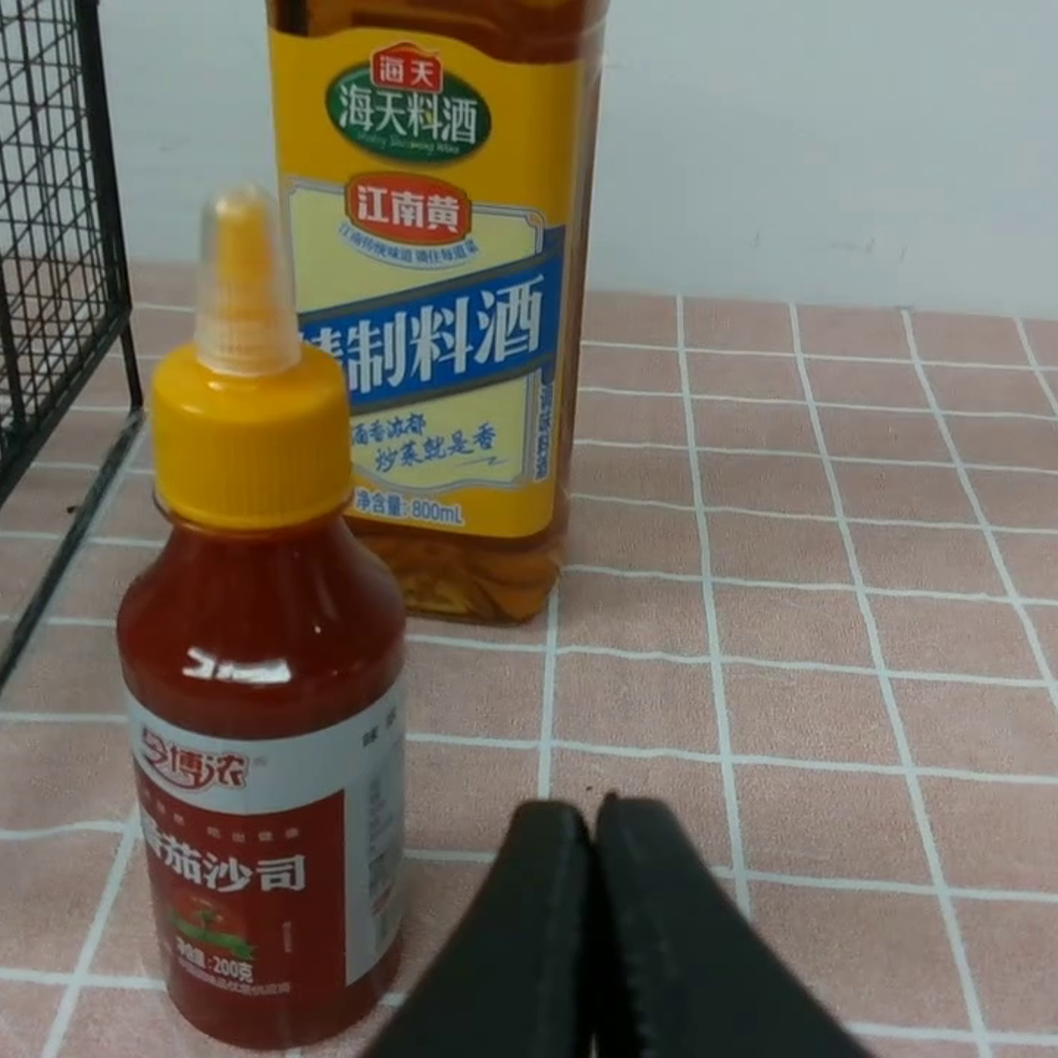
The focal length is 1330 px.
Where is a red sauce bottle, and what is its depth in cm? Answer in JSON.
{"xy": [263, 607], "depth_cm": 24.4}
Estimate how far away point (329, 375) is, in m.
0.236
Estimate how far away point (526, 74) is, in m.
0.316
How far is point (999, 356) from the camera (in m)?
0.603
